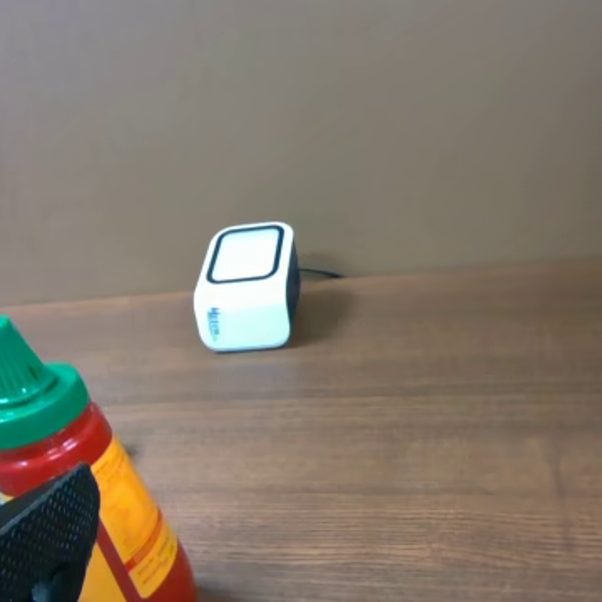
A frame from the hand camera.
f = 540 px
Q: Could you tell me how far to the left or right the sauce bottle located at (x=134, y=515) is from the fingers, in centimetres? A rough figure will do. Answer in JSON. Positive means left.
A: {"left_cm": 10}
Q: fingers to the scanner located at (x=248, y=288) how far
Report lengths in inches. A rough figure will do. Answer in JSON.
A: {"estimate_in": 17}
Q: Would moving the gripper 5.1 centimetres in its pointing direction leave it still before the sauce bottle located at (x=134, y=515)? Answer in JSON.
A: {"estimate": true}
